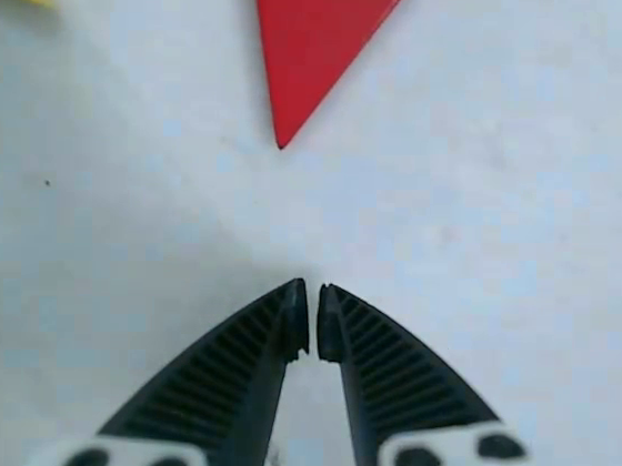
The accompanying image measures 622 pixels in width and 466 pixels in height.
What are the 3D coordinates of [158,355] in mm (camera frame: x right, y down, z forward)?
(-42, 34, 142)

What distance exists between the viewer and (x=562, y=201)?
127mm

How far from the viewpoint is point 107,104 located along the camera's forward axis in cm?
12.1

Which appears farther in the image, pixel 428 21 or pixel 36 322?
pixel 36 322

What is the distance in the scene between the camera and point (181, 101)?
12.0cm

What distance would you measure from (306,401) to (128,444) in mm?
77

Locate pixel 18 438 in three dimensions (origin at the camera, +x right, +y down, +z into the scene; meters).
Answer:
(-0.084, 0.059, 0.150)

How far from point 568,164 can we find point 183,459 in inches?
4.31

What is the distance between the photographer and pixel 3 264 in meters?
0.133

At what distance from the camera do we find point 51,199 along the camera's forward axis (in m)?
0.128

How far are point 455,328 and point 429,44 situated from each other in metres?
0.076

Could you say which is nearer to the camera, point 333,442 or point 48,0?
point 48,0

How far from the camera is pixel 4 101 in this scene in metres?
0.120

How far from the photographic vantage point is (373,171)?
0.125m

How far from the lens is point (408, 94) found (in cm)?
11.9

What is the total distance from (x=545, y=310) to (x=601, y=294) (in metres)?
0.016
